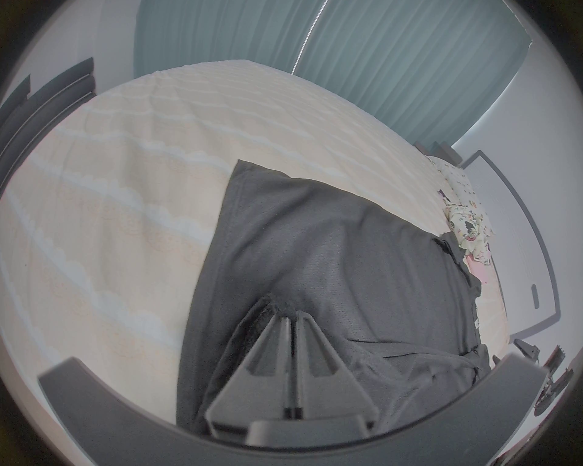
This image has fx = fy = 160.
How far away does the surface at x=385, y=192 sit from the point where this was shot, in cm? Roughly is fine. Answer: approximately 27 cm
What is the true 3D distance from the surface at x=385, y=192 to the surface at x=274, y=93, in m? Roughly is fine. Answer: approximately 0.39 m
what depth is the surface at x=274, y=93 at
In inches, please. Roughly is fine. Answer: approximately 14 in
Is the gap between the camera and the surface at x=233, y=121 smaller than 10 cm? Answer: no
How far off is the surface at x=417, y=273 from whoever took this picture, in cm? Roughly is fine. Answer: approximately 18 cm
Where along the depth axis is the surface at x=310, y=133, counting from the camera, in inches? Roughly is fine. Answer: approximately 11 in
